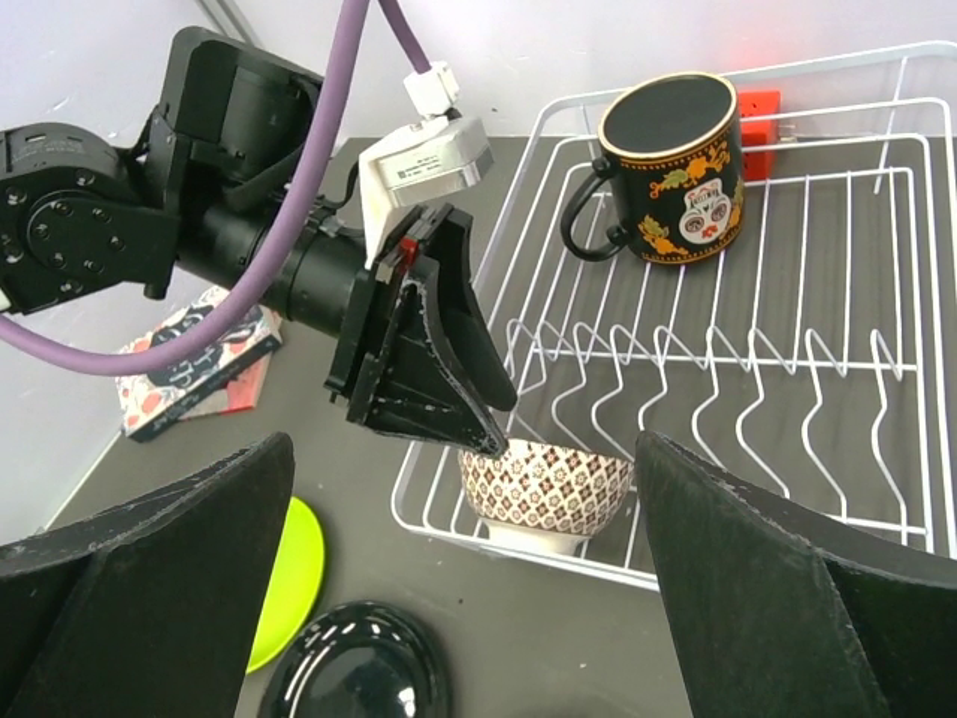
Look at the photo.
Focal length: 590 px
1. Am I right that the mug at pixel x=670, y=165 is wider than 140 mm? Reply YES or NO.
NO
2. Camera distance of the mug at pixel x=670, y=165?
42.1 cm
